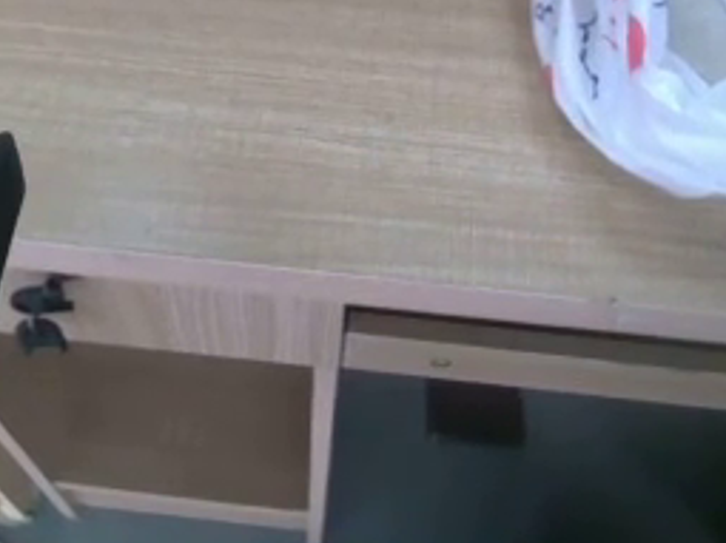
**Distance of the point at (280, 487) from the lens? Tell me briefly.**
Roughly 38.5in from the viewpoint.

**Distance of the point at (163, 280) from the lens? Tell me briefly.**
Roughly 17.6in from the viewpoint.

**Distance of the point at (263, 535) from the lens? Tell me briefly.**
Roughly 42.2in from the viewpoint.

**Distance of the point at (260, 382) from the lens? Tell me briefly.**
Roughly 40.4in from the viewpoint.

